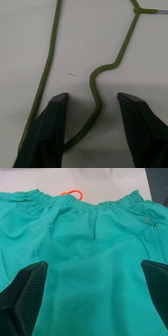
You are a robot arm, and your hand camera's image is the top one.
the point at 75,100 observed depth (inches):
4.0
d_depth(the point at 122,70, the point at 136,101) (inches):
1.3
depth reading for the point at 101,87 (inches):
4.2
depth of the point at 54,26 (inches):
4.9
distance from camera to the point at 70,97 (inches):
4.0
